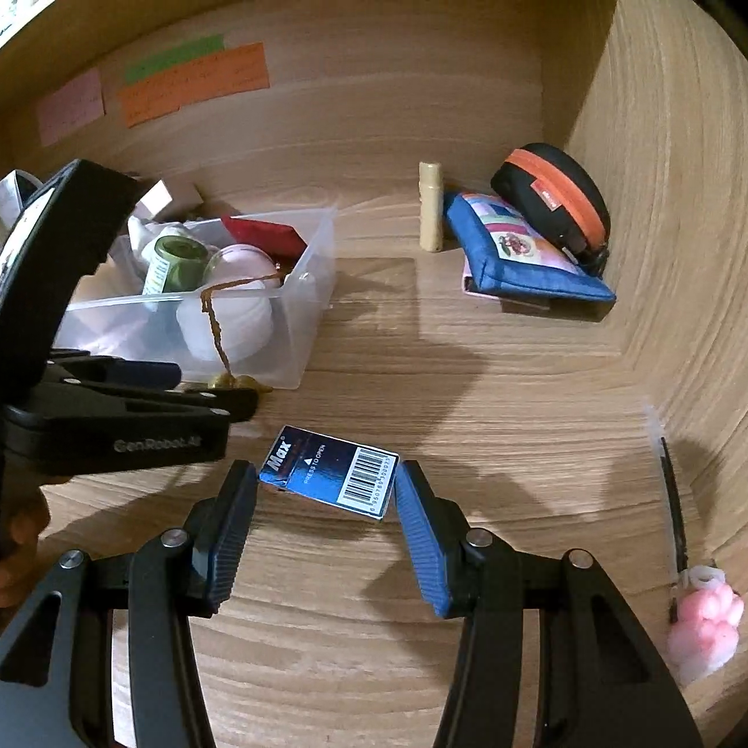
- Now determine: the blue zip pouch located at column 519, row 254 or the small blue staple box located at column 329, row 481, which is farther from the camera?
[1] the blue zip pouch
[2] the small blue staple box
- 1
- Work out how long the small blue staple box located at column 329, row 481 is.
[1] 4.6 cm
[2] 9.1 cm
[3] 18.2 cm
[4] 36.1 cm
- 1
- Between the wooden tabletop located at column 444, row 403 and the cream tube located at column 431, row 208, which is nearer the lens?
[1] the cream tube
[2] the wooden tabletop
- 2
- What is the direct line distance between the blue zip pouch located at column 519, row 254 and the cream tube located at column 431, row 208?
[1] 7.8 cm
[2] 42.6 cm
[3] 13.7 cm
[4] 24.2 cm
- 3
